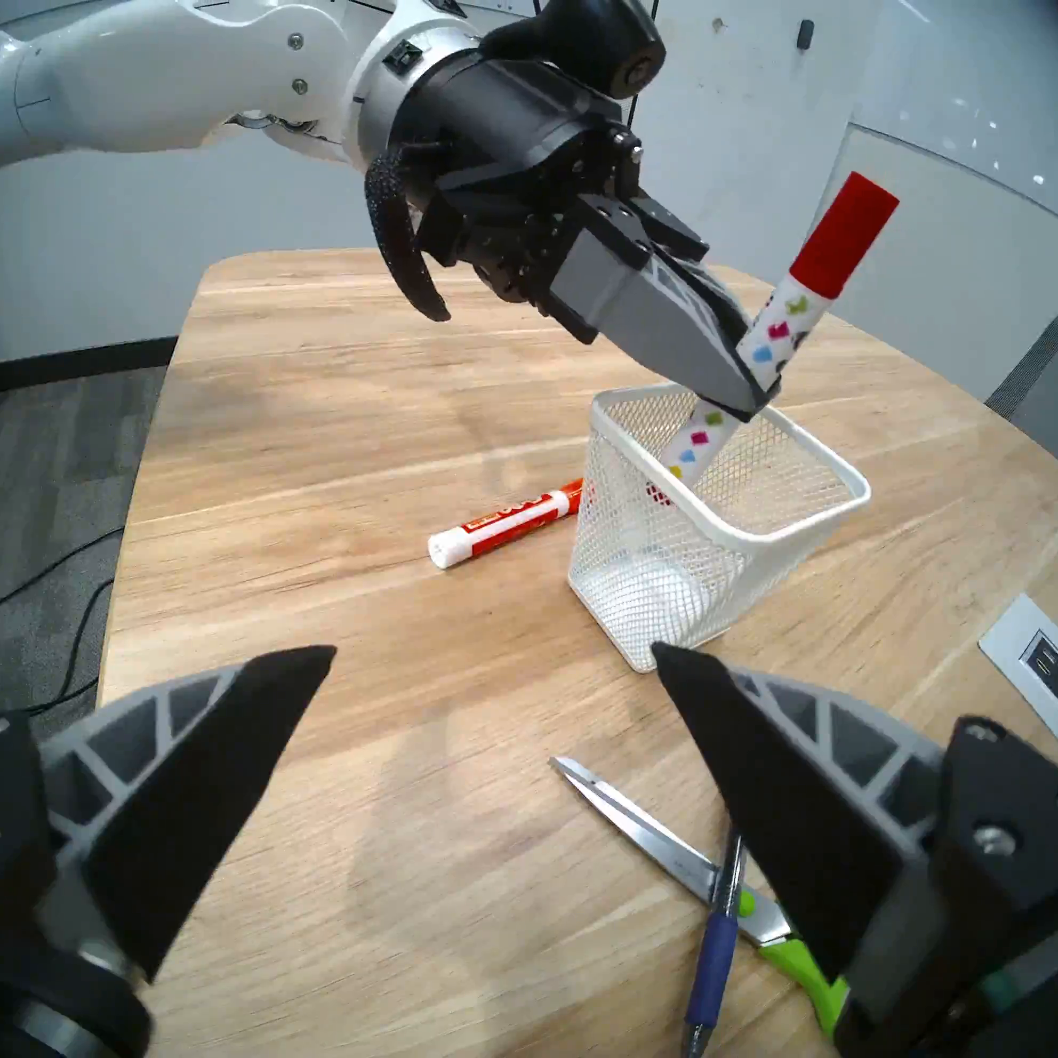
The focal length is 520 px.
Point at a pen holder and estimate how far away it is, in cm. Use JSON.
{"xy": [672, 560], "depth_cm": 19.6}
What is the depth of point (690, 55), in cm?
158.8
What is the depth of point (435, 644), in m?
0.248
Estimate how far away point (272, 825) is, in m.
0.178
